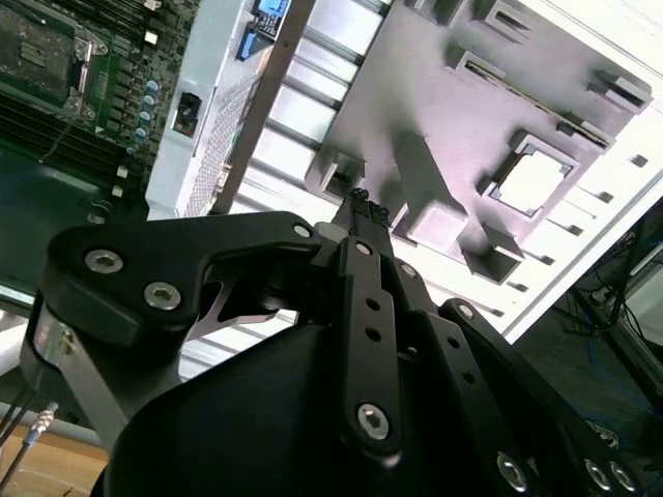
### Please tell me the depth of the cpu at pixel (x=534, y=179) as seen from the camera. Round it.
Approximately 14 in.

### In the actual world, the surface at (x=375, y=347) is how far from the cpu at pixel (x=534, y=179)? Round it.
Approximately 13 in.

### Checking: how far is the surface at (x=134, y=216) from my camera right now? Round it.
Approximately 14 in.

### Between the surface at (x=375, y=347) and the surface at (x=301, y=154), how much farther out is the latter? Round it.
Approximately 11 in.

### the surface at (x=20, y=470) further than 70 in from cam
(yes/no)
No.

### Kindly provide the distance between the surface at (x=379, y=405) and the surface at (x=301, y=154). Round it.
Approximately 13 in.

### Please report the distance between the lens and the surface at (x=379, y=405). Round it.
Approximately 3 in.

